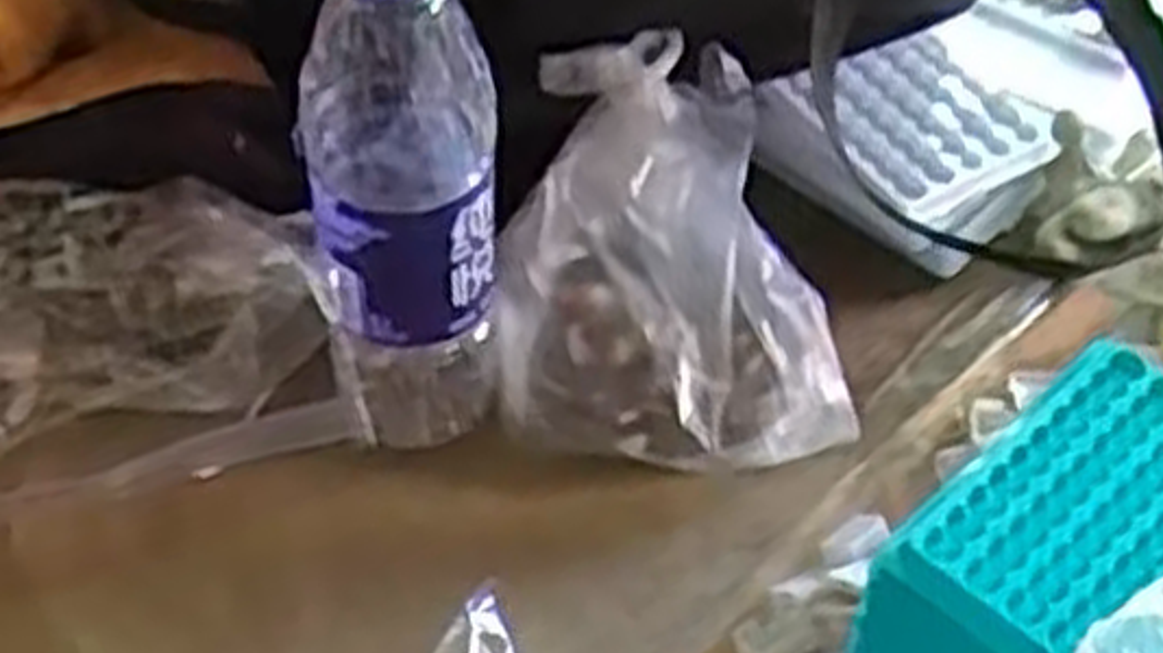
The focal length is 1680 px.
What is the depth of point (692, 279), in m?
0.637
